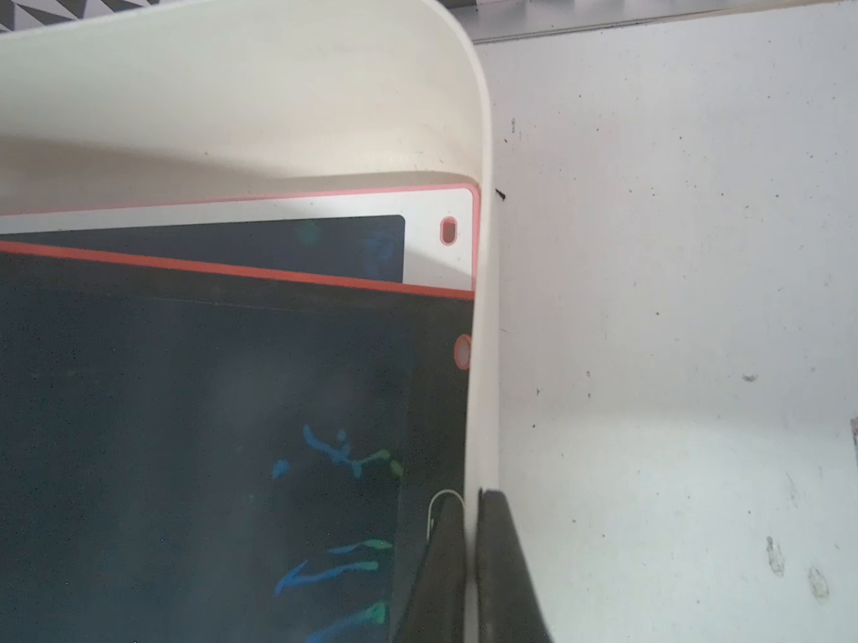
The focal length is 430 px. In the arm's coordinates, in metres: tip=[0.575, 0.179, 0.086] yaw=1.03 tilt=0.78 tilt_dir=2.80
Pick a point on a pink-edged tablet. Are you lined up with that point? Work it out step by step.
Pink-edged tablet: at (426, 209)
Where the gripper would land if lowered vertically: (474, 474)
Offset right in the image ≈ -0.014 m
Offset up in the image ≈ 0.091 m
Image right, in the arm's axes = (cos(yaw), sin(yaw)) = (cos(1.03), sin(1.03)) = (0.515, 0.857)
Image up, in the arm's axes = (-sin(yaw), cos(yaw)) = (-0.857, 0.515)
Move = offset right * image right + offset up * image up = -0.014 * (0.515, 0.857) + 0.091 * (-0.857, 0.515) = (-0.085, 0.035) m
Target = tip + move = (0.575, 0.179) + (-0.085, 0.035) = (0.490, 0.214) m
Distance to move = sqrt((-0.085)^2 + 0.035^2) = 0.092 m
Lined up (within 0.02 m)? 0.092 >= 0.02, so no
